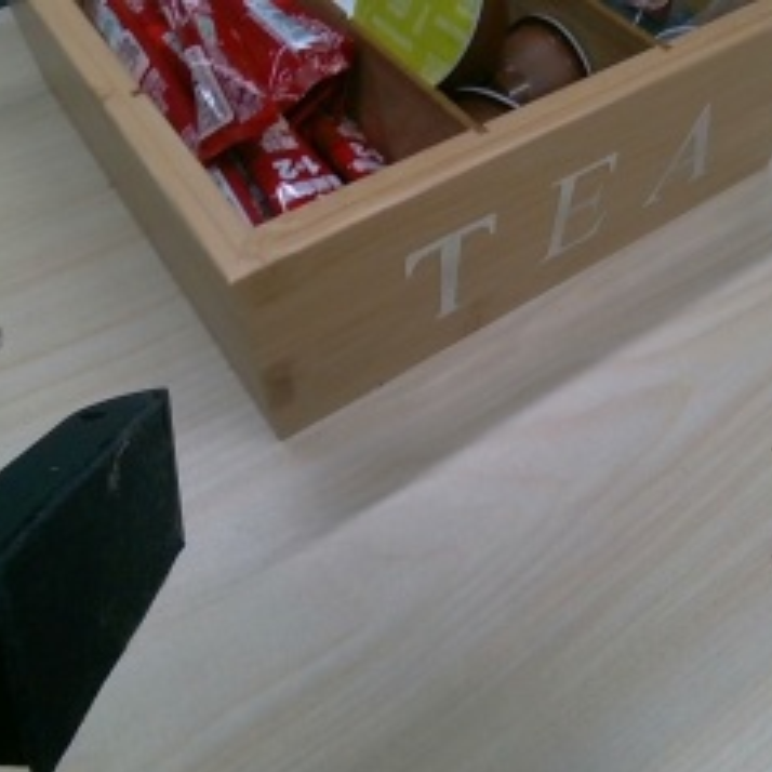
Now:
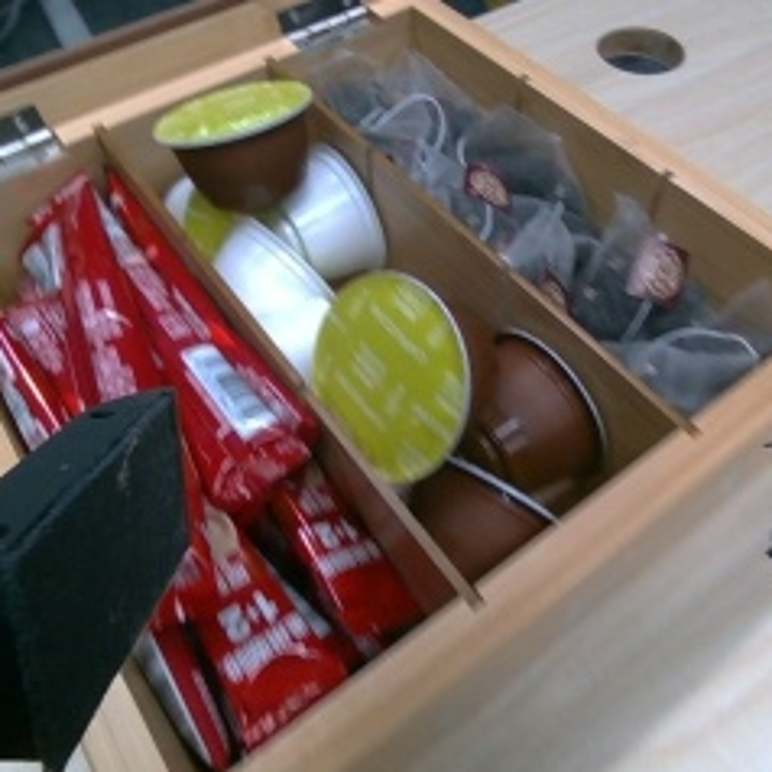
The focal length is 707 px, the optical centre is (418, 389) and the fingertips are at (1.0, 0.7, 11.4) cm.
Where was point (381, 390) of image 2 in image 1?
[409, 17]
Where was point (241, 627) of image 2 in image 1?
[291, 172]
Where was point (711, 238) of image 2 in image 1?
out of view
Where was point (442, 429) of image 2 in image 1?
[460, 33]
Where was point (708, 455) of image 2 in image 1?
[676, 61]
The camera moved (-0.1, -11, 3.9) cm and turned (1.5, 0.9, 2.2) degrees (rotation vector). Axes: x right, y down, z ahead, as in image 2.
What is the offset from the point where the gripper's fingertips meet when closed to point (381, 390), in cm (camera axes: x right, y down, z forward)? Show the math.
Match in image 1: (409, 17)
Lens distortion: small
Without the rotation = (409, 17) rotated by (-1.5, -0.9, -2.2) degrees = (384, 41)
Parallax in y = 41 - 390 = -349 px
Pixels from centre = 41 - 389 = -348 px
Depth = (focal length * move down - pixels from centre * move ahead) / parallax = (707 * (-11) - (-348) * 3.9) / (-349) = (-7777 - (-1357.2)) / (-349) = -6419.8 / (-349) = 18.4 cm
Right of the camera = (x - centre x) * depth / focal length = (381 - 418) * 18.4 / 707 = -1.0 cm
Down from the camera = (y - centre y) * depth / focal length = (390 - 389) * 18.4 / 707 = 0.0 cm
From the fingertips = (right, down, depth) - fingertips = (-1.0, 0.0, 18.4) - (1.0, 0.7, 11.4) = (-2.0, -0.7, 7.0) cm
Between the fingers? no
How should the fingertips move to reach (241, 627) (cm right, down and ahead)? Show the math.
Match in image 1: (291, 172)
Lens distortion: small
Without the rotation = (291, 172) rotated by (-1.5, -0.9, -2.2) degrees = (273, 197)
Parallax in y = 197 - 627 = -430 px
Pixels from centre = 197 - 389 = -192 px
Depth = (focal length * move down - pixels from centre * move ahead) / parallax = (707 * (-11) - (-192) * 3.9) / (-430) = (-7777 - (-748.8)) / (-430) = -7028.2 / (-430) = 16.3 cm
Right of the camera = (x - centre x) * depth / focal length = (241 - 418) * 16.3 / 707 = -4.1 cm
Down from the camera = (y - centre y) * depth / focal length = (627 - 389) * 16.3 / 707 = 5.5 cm
From the fingertips = (right, down, depth) - fingertips = (-4.1, 5.5, 16.3) - (1.0, 0.7, 11.4) = (-5.1, 4.8, 4.9) cm
Between the fingers? no
